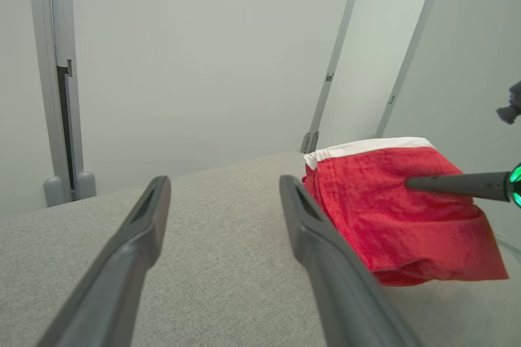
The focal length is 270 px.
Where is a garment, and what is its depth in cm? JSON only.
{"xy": [405, 224], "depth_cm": 26.1}
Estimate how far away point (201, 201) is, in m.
0.402
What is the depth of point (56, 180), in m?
0.631
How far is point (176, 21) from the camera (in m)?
0.673
